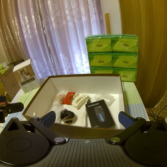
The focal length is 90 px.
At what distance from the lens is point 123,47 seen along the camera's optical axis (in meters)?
0.42

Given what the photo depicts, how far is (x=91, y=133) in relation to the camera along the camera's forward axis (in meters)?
0.24

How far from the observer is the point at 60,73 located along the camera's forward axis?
1533 mm

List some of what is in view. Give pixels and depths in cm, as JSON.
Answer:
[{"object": "box", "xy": [74, 129], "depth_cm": 24.4}]

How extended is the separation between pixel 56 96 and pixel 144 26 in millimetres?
648

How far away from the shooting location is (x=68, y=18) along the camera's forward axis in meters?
1.07

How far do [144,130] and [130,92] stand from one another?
40.7 cm

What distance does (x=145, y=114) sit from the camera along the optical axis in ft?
1.07

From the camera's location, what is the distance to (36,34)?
1.17m

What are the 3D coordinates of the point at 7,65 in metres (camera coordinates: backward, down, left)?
(-1.093, -0.292, 1.145)

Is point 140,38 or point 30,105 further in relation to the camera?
point 140,38

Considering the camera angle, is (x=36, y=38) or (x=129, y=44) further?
(x=36, y=38)

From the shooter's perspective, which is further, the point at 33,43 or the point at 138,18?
the point at 33,43

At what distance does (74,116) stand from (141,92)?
2.037 ft

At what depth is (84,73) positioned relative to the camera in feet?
5.08

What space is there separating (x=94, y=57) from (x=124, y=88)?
0.748ft

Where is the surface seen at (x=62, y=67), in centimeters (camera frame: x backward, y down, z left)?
(-149.3, -26.0, 33.3)

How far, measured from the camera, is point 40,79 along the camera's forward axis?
69.5 centimetres
